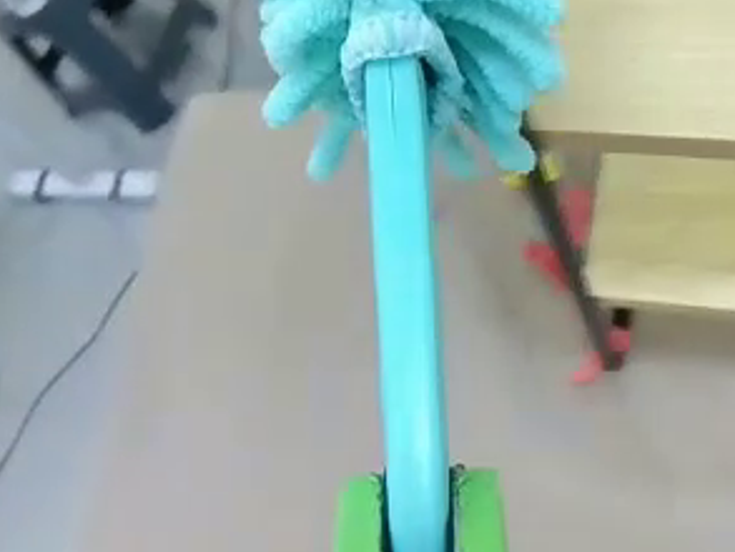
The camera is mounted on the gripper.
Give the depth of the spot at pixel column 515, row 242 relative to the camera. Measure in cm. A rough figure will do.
64 cm
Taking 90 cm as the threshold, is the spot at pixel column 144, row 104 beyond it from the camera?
yep
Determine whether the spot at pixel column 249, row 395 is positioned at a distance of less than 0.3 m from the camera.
nope
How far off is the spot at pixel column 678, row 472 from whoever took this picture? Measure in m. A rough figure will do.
0.55 m
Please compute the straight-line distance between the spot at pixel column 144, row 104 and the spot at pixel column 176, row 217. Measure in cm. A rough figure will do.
127 cm
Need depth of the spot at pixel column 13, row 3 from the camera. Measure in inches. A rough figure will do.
65 in
